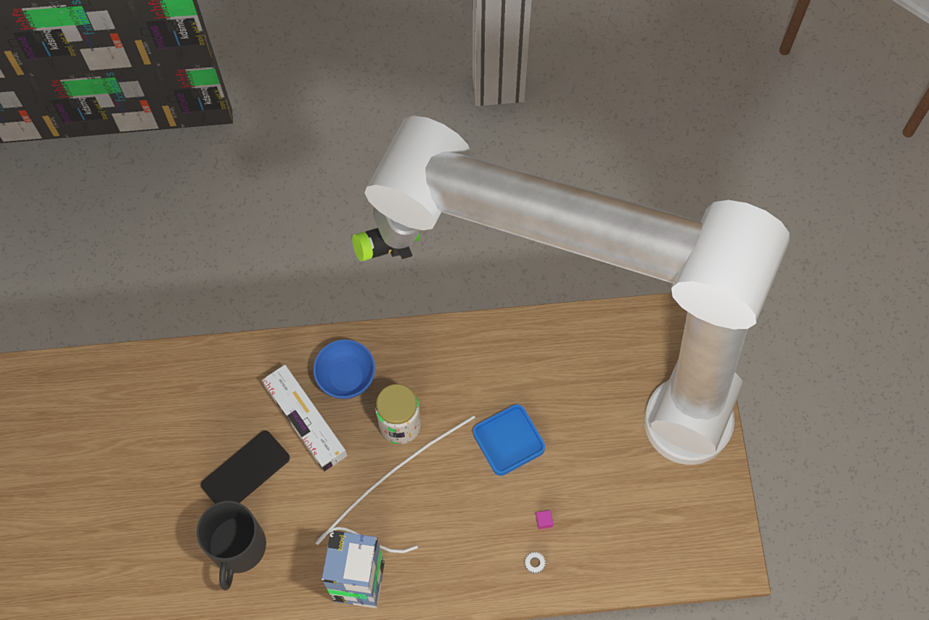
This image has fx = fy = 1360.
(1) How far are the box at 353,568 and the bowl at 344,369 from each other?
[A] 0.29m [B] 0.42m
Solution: [B] 0.42m
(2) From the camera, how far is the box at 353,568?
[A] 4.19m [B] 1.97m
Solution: [B] 1.97m
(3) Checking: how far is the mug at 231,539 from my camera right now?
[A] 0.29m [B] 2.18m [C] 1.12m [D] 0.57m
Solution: [B] 2.18m
